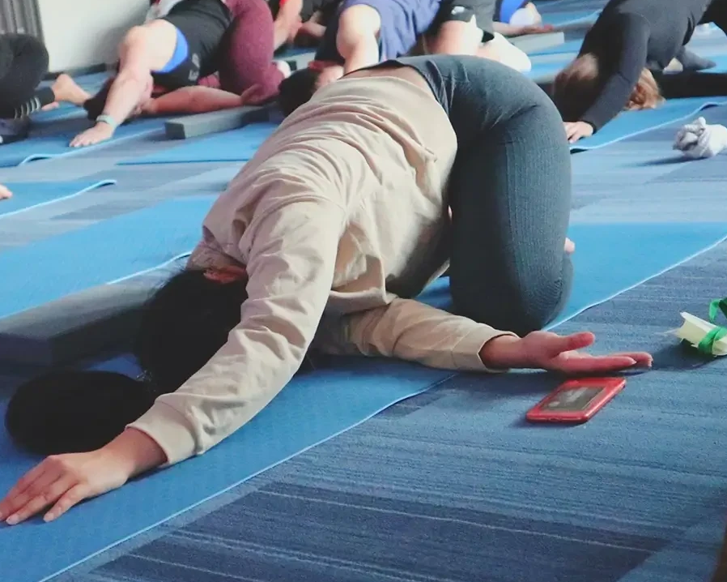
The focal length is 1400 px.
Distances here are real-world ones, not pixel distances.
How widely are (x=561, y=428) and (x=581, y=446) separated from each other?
9 centimetres

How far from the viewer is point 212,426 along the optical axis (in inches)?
84.1

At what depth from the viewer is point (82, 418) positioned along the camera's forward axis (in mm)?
2232

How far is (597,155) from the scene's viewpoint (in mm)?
4465

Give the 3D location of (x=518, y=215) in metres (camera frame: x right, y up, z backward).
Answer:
(0.28, 0.14, -2.56)

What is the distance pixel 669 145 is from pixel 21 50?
3377 millimetres

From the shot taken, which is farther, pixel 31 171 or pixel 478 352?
pixel 31 171

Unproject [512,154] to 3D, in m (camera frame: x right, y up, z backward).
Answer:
(0.27, 0.25, -2.60)

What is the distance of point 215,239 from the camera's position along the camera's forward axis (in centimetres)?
247

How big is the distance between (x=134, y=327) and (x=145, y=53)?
3.46m

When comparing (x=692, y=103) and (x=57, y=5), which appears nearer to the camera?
(x=692, y=103)

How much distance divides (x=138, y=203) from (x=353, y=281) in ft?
7.29

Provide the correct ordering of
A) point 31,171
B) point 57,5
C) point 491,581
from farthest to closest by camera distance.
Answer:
point 57,5 → point 31,171 → point 491,581

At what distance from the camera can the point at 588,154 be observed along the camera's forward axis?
4499mm

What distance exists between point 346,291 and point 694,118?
8.79 feet

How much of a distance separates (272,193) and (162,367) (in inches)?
13.3

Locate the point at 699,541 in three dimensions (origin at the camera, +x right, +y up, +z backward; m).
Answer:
(0.41, -0.30, -1.71)

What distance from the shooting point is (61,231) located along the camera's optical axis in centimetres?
426

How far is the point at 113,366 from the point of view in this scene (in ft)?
9.09

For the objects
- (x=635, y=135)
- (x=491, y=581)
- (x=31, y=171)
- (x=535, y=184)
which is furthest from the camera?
(x=31, y=171)

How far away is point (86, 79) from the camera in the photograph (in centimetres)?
916

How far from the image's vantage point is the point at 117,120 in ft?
20.2

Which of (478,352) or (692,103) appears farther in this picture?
(692,103)
